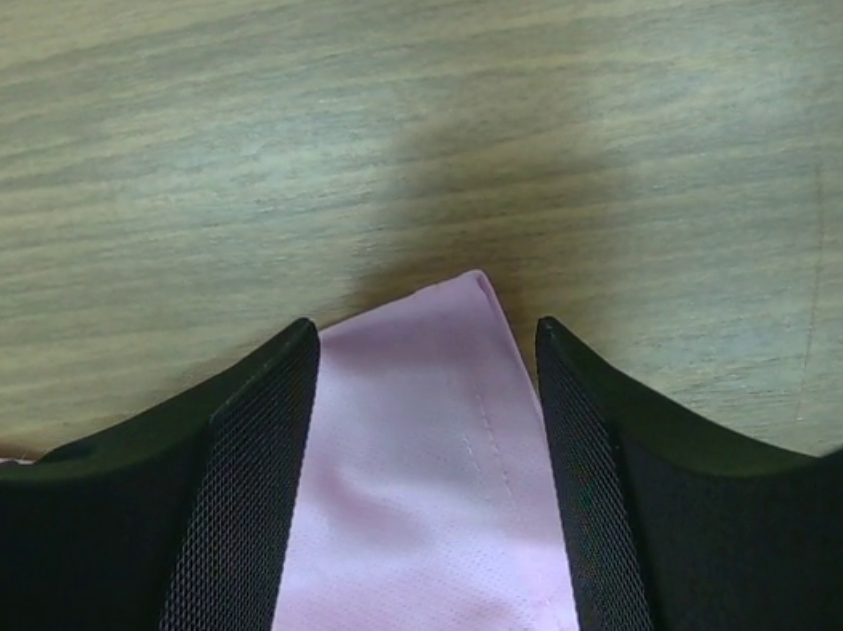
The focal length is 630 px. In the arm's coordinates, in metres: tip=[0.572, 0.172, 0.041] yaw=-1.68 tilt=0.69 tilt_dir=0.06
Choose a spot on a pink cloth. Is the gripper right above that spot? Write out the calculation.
Pink cloth: pixel (428, 527)
Spot straight below the gripper: (434, 311)
Error right in the image ≈ -0.004 m
Error up in the image ≈ -0.066 m
Image right, in the arm's axes = (cos(yaw), sin(yaw)) = (cos(-1.68), sin(-1.68)) = (-0.109, -0.994)
Image up, in the arm's axes = (-sin(yaw), cos(yaw)) = (0.994, -0.109)
Move = error right × image right + error up × image up = -0.004 × (-0.109, -0.994) + (-0.066) × (0.994, -0.109) = (-0.065, 0.011) m
New position = tip + move = (0.572, 0.172) + (-0.065, 0.011) = (0.507, 0.183) m
Length of the move = √((-0.065)² + 0.011²) = 0.066 m
Lined up (within 0.02 m)? 0.066 ≥ 0.02, so no
